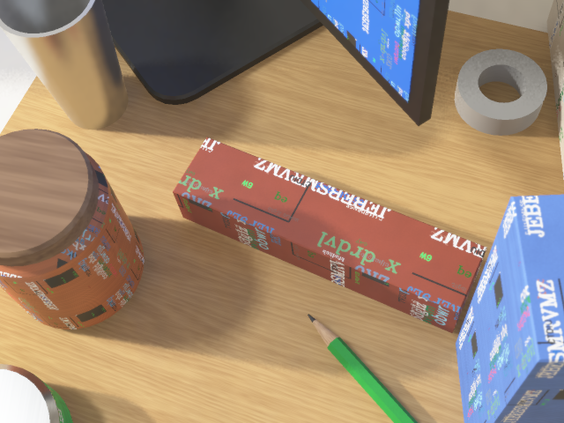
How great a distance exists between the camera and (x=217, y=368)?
1.557 feet

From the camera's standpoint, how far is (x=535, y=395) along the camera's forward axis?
316 millimetres

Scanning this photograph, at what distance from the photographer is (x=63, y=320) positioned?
47.3 cm

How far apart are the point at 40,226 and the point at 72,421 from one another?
0.130 m

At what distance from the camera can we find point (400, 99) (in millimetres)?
400

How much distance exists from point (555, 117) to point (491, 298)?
0.757ft

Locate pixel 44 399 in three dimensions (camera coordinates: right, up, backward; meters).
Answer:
(-0.133, -0.105, -0.438)

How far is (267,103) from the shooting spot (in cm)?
56.2

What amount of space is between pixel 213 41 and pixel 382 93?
0.429 ft

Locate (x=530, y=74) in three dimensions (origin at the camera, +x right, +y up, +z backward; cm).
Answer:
(16.9, 9.3, -53.3)

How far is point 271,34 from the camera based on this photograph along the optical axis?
579 mm

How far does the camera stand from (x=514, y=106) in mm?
522

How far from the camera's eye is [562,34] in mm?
528

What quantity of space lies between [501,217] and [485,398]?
16.0 centimetres

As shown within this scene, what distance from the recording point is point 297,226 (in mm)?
473

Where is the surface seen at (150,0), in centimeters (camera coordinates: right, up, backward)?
(-10.2, 16.3, -60.4)
